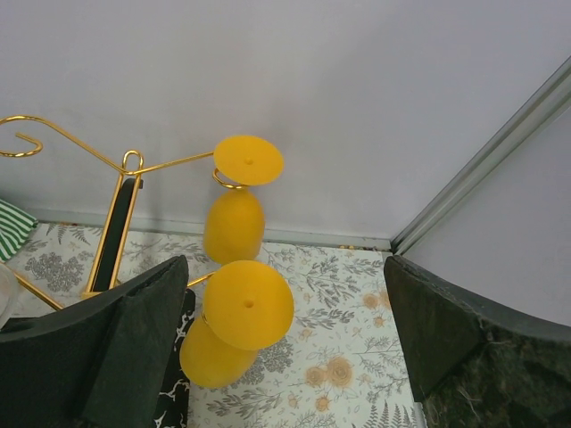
Prompt: Please report the distance between the lens and the spot at (244, 124). Give it in centimetres. Round it.
Response: 46

Prompt: Please report the distance between the lens and the spot at (264, 297). Give it in centimetres. Round it.
Response: 29

Prompt: Please report the distance between the lens and the spot at (540, 74). Give it in centimetres. Round it.
Response: 42

Prompt: Please report the distance between the lens and the spot at (72, 206). Give it in centimetres. Round it.
Response: 59

Prompt: Please report the distance between the lens and the spot at (76, 92). Give it in centimetres. Round it.
Response: 40

Prompt: Please report the distance between the lens and the spot at (365, 349). Give it in centimetres. Round it.
Response: 58

